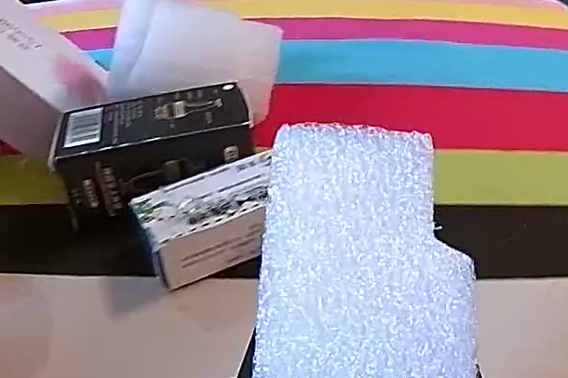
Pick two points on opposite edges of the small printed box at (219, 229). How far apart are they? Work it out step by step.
Physical size ~ 3.7 cm
Edges: (198, 175), (233, 266)
Size in pixels = sqrt((233 - 198)**2 + (266 - 175)**2) = 97 px
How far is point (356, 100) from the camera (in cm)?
32.0
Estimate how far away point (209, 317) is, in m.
0.199
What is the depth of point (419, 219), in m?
0.114
